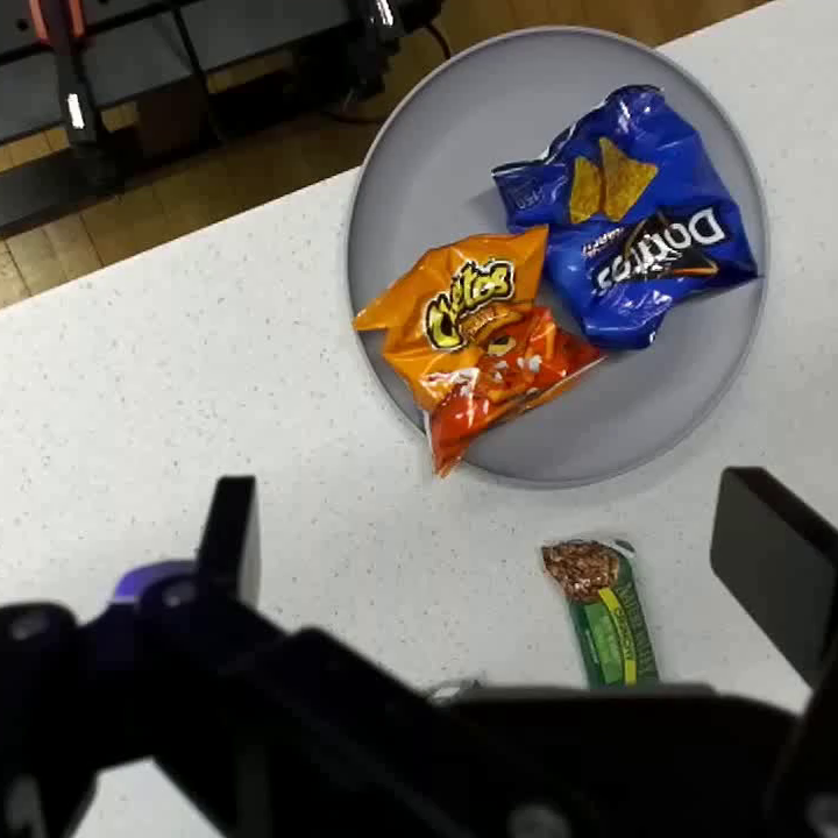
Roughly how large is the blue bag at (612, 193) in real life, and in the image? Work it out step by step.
True size ≈ 11.5 cm
Endpoints: (569, 127), (681, 299)
Size in pixels = √((681 - 569)² + (299 - 127)²) = 205 px
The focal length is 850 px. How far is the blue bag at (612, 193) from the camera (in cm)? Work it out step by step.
Depth = focal length × true size / size in pixels = 850 × 11.5 / 205 = 47.7 cm
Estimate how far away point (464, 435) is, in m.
0.47
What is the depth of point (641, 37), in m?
1.45
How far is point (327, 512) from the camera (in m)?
0.51
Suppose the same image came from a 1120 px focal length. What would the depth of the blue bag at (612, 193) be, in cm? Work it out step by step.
Depth = focal length × true size / size in pixels = 1120 × 11.5 / 205 = 62.8 cm
